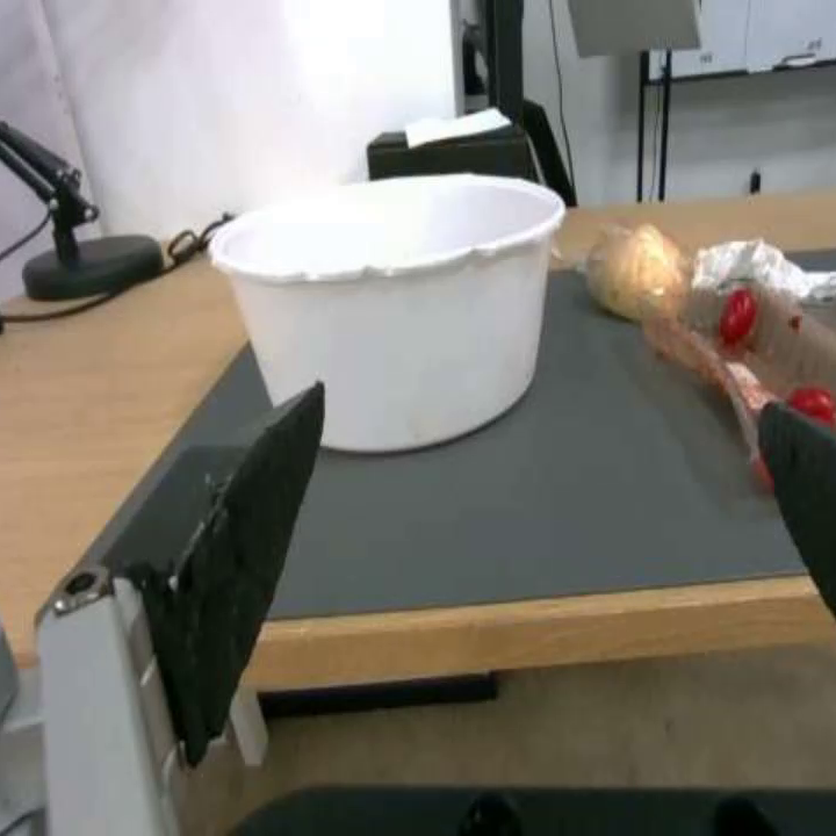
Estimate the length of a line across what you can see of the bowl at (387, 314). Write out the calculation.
Actual span ≈ 18.5 cm
Endpoints: (251, 345), (547, 279)
Apparent span = √((547 - 251)² + (345 - 279)²) = 303 px
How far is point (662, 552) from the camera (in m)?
0.268
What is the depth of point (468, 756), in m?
1.123
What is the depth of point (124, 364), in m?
0.494
